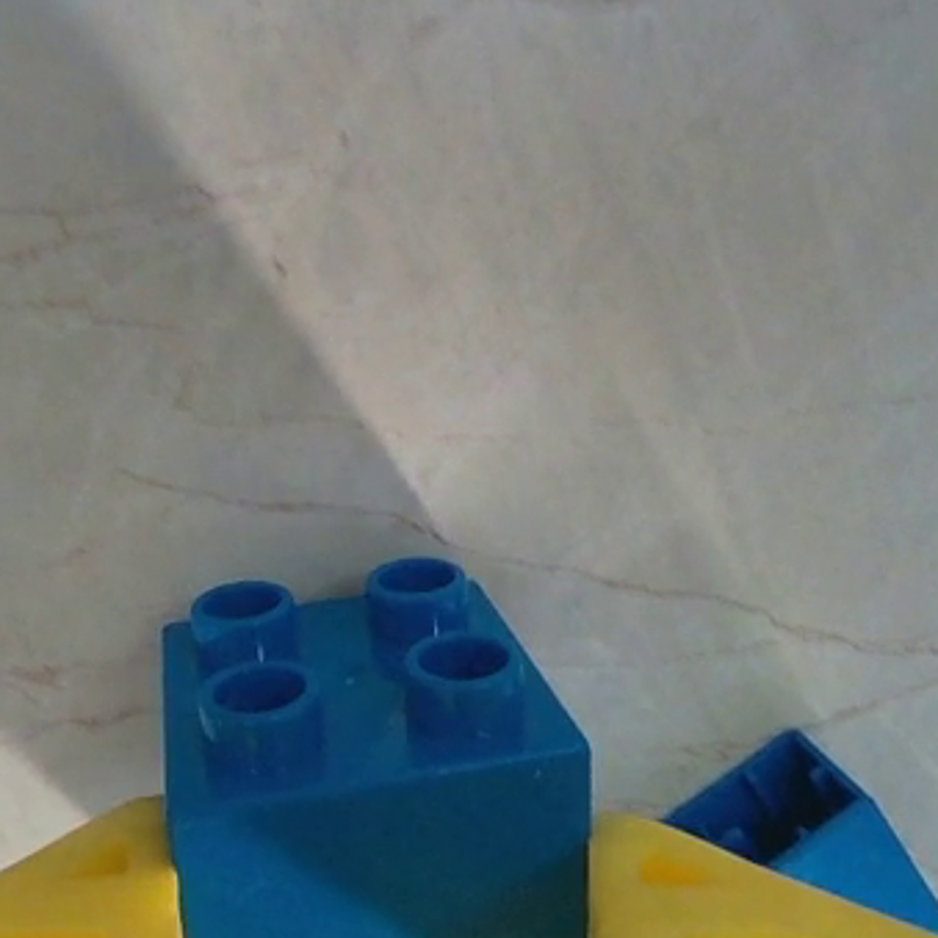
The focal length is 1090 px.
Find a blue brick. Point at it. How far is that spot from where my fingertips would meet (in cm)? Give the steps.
Where the fingertips would meet: pixel (391, 879), depth ≈ 9.3 cm
Blue brick: pixel (377, 767), depth ≈ 8.0 cm
Forward = object depth - fingertip depth = 8.0 - 9.3 = -1.3 cm
Right of the fingertips ≈ -0.1 cm
Down from the fingertips ≈ -1.3 cm
Distance = sqrt(forward^2 + right^2 + down^2) = sqrt((-1.3)^2 + (-0.1)^2 + (-1.3)^2) = 1.8 cm
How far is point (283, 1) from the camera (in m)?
0.09
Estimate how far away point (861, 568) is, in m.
0.12
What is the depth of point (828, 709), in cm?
12.4
